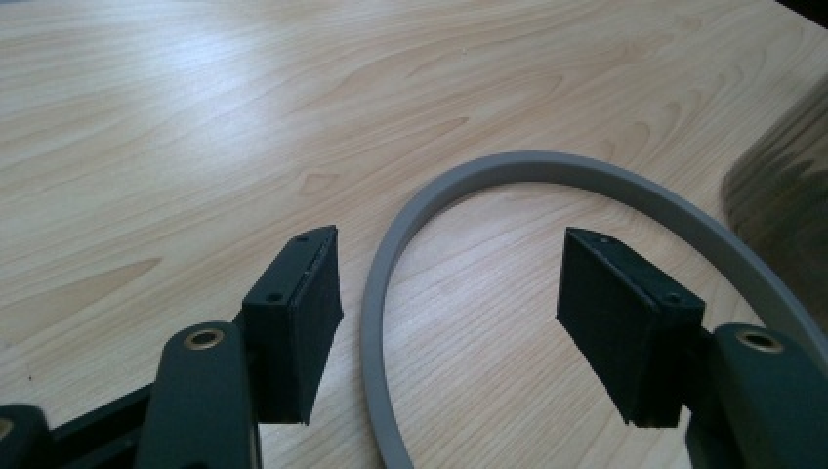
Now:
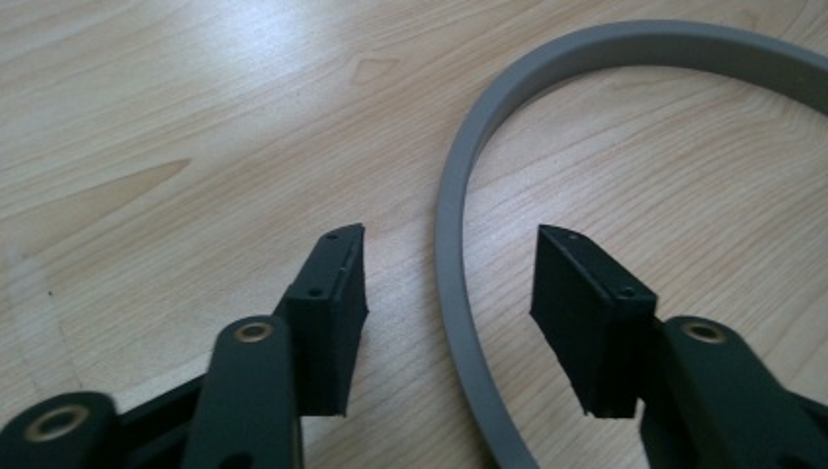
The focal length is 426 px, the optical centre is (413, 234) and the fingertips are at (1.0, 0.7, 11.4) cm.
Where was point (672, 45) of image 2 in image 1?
[550, 169]
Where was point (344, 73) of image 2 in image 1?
[294, 185]
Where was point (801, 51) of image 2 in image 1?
[639, 178]
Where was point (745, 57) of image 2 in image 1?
[602, 179]
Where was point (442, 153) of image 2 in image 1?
[372, 252]
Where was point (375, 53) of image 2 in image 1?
[320, 169]
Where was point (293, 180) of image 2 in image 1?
[249, 276]
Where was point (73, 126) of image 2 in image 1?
[57, 228]
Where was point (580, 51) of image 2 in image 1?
[486, 172]
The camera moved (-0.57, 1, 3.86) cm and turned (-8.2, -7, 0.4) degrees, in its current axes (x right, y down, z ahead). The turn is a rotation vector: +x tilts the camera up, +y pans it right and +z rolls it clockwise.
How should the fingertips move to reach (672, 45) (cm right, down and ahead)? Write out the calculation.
Same point in image 1: (550, 169)
Lens distortion: small
Corrected for the turn = (550, 169) rotated by (8.2, 7, -0.4) degrees = (615, 98)
Shift in x = 615 - 672 = -57 px
Pixels from centre = 615 - 413 = 202 px
Depth = (focal length * move right - pixels from centre * move ahead) / shift = (426 * (-0.57) - 202 * 3.86) / (-57) = (-242.82 - 779.72) / (-57) = -1022.54 / (-57) = 17.9 cm
Right of the camera = (x - centre x) * depth / focal length = (672 - 413) * 17.9 / 426 = 10.9 cm
Down from the camera = (y - centre y) * depth / focal length = (45 - 234) * 17.9 / 426 = -7.9 cm
From the fingertips = (right, down, depth) - fingertips = (10.9, -7.9, 17.9) - (1.0, 0.7, 11.4) = (9.9, -8.6, 6.5) cm
Between the fingers? no
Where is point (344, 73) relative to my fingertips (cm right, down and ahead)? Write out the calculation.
Same point in image 1: (294, 185)
Lens distortion: small
Corrected for the turn = (294, 185) rotated by (8.2, 7, -0.4) degrees = (346, 125)
Shift in y = 125 - 73 = 52 px
Pixels from centre = 125 - 234 = -109 px
Depth = (focal length * move down - pixels from centre * move ahead) / shift = (426 * 1 - (-109) * 3.86) / 52 = (426 - (-420.74)) / 52 = 846.74 / 52 = 16.3 cm
Right of the camera = (x - centre x) * depth / focal length = (344 - 413) * 16.3 / 426 = -2.6 cm
Down from the camera = (y - centre y) * depth / focal length = (73 - 234) * 16.3 / 426 = -6.2 cm
From the fingertips = (right, down, depth) - fingertips = (-2.6, -6.2, 16.3) - (1.0, 0.7, 11.4) = (-3.6, -6.9, 4.9) cm
Between the fingers? no
